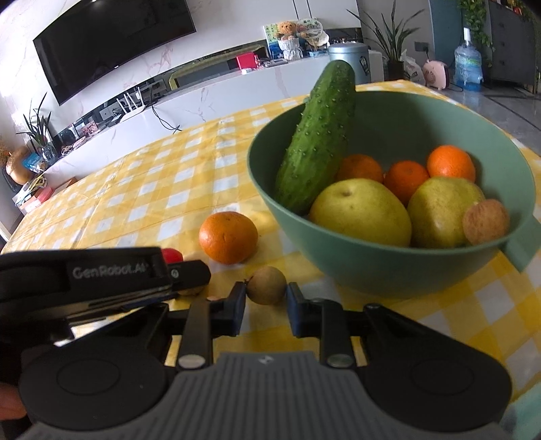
Between point (108,265) and point (276,53), the one that comes first in depth is point (108,265).
Along the camera's viewing axis, the long white marble-look counter located at (210,98) is 1465 mm out.
The camera sees point (351,353) at a depth of 60 mm.
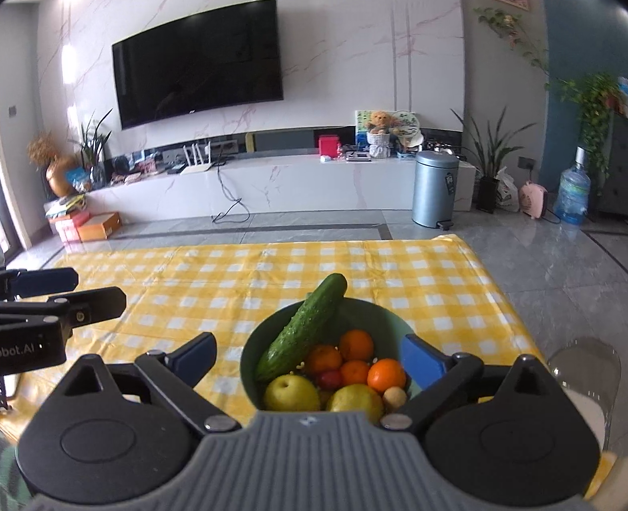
Between the large dark wall-mounted television located at (200,61) and the small pale round fruit located at (394,396), the one that comes first in depth is the small pale round fruit.
Along the camera's viewing axis, the small red fruit located at (329,380) is 323 mm out.
The camera sees the pale green round plastic bowl located at (378,315) at a depth of 363 mm.
